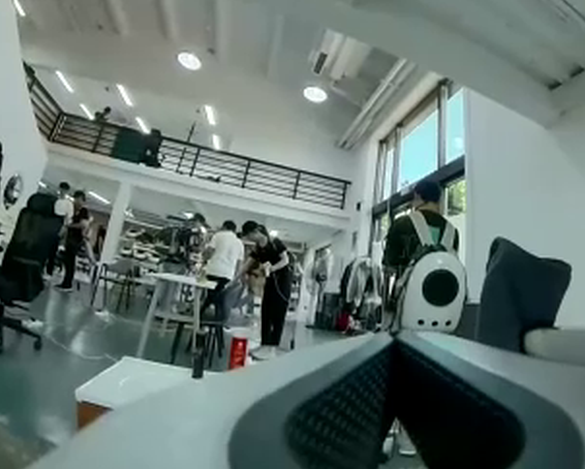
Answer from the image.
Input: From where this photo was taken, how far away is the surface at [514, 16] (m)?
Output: 1.15 meters
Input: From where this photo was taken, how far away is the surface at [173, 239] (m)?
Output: 4.29 meters
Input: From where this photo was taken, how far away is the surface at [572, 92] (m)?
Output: 1.41 meters
